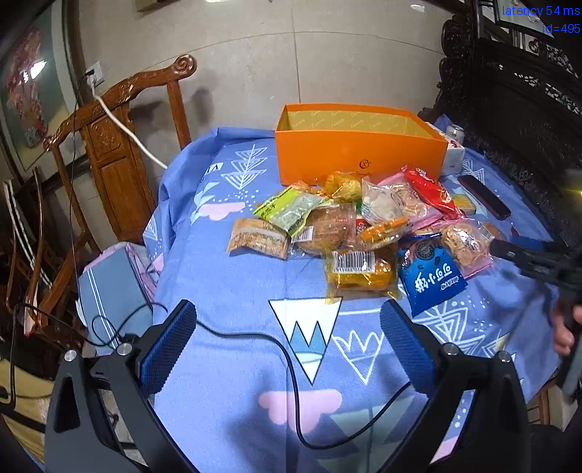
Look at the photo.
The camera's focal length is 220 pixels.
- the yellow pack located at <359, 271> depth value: 23.3 cm
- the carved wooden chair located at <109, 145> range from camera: 46.3 cm
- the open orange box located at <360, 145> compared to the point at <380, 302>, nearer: The point at <380, 302>
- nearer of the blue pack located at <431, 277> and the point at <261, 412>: The point at <261, 412>
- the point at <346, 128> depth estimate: 52.5 cm
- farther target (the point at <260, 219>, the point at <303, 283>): The point at <260, 219>
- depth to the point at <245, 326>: 24.9 cm
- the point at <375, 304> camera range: 25.1 cm
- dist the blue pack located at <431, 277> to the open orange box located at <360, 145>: 24.7 cm
